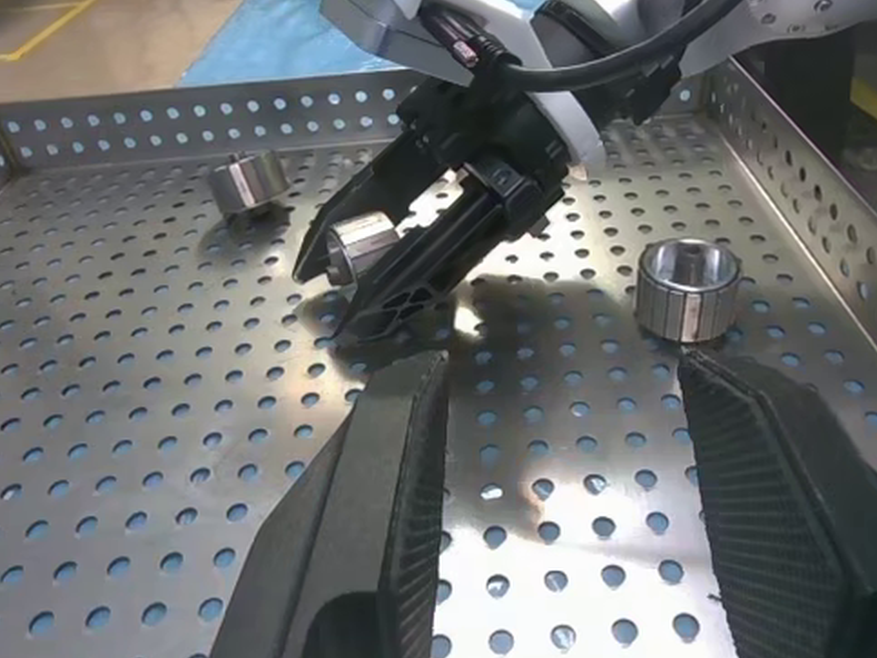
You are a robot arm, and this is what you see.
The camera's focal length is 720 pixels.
The span of the metal roller at (690, 277) from edge to edge is 3.2 cm.
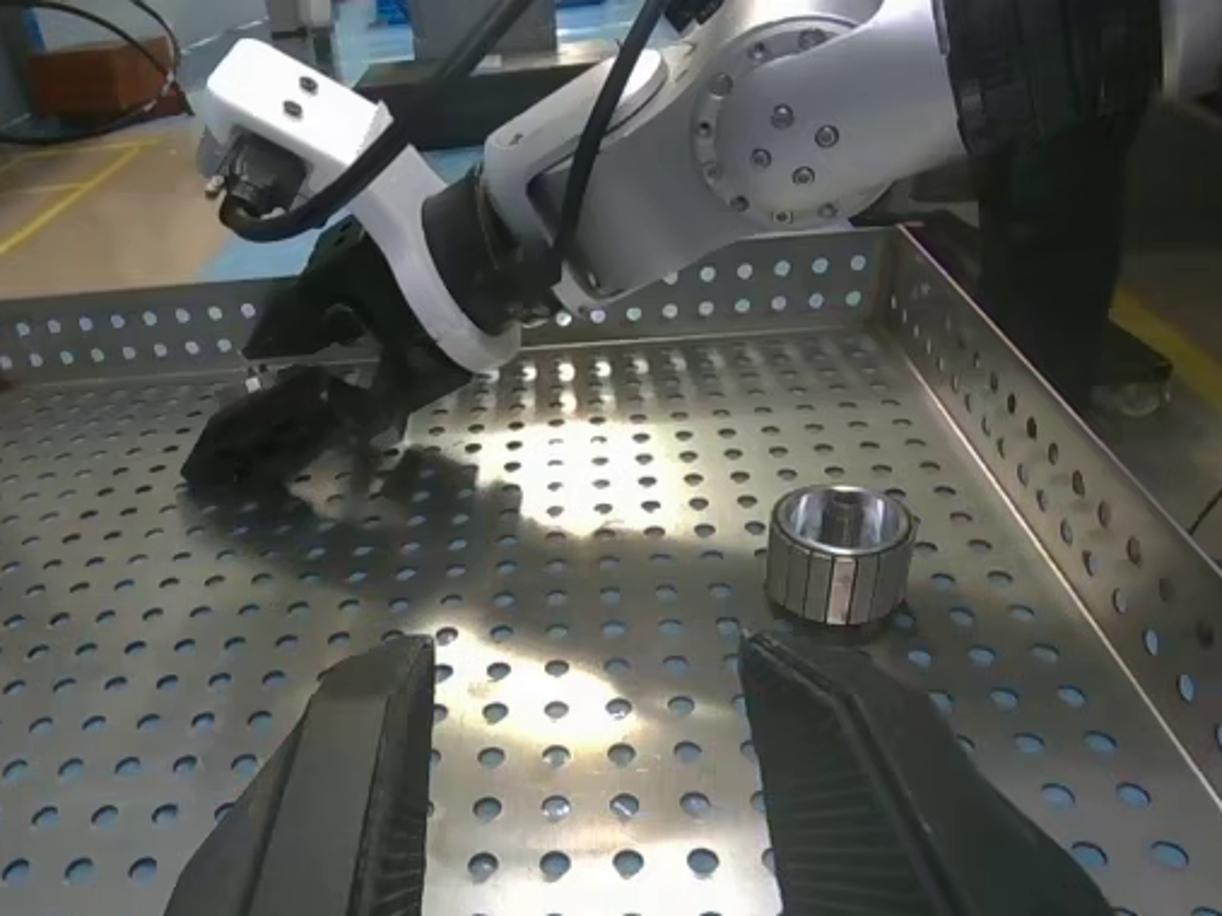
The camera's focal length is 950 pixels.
The span of the faceted metal roller from edge to edge is 3.4 cm.
